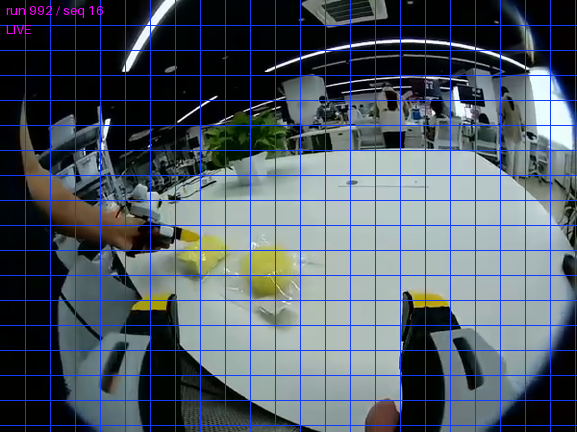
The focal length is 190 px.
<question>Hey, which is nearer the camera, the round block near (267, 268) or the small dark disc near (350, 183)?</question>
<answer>the round block</answer>
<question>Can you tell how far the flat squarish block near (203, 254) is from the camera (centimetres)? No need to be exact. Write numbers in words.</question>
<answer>thirty-three centimetres</answer>
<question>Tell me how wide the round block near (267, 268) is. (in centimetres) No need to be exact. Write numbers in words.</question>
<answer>seven centimetres</answer>
